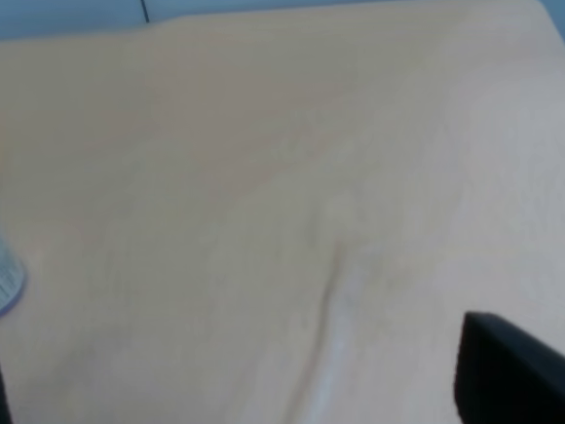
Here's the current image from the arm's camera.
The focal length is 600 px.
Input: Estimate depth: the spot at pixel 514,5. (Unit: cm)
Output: 64.2 centimetres.
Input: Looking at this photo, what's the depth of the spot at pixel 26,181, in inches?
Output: 20.4 inches.
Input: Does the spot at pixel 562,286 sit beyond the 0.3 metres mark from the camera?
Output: Yes.
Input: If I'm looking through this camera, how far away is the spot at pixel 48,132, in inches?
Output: 21.9 inches.
